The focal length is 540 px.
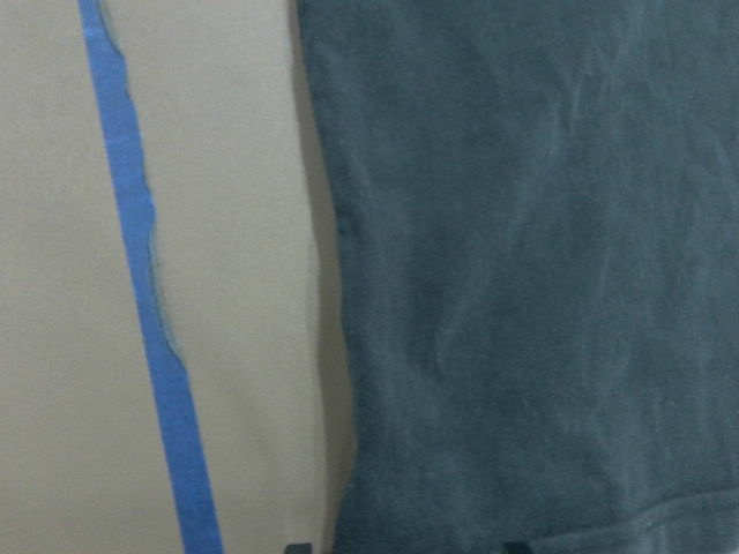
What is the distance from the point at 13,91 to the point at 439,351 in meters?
0.146

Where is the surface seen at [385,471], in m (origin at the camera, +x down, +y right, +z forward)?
(0.057, 0.004, 0.160)

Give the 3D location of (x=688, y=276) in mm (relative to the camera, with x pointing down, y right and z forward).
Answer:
(-1, 120, 202)

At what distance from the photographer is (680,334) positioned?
197mm

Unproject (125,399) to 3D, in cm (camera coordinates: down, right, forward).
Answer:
(3.3, -6.8, 14.9)

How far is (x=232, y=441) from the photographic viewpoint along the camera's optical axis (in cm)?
15.5

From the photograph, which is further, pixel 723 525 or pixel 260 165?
pixel 723 525

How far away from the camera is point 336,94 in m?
0.173

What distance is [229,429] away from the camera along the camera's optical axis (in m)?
0.155

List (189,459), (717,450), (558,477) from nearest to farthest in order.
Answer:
1. (189,459)
2. (558,477)
3. (717,450)

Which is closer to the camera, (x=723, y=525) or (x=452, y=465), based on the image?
(x=452, y=465)

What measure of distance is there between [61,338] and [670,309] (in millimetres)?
201

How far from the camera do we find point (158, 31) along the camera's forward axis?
0.163m

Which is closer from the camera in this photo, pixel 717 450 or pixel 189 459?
pixel 189 459

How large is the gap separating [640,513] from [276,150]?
0.170 metres

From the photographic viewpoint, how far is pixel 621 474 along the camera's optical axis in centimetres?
18.0

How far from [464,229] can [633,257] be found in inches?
2.65

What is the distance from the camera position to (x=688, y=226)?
0.673 ft

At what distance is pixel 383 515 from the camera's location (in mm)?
158

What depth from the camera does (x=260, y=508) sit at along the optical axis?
0.155 m

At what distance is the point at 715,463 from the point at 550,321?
0.276 ft

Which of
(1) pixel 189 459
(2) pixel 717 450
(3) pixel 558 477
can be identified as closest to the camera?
(1) pixel 189 459
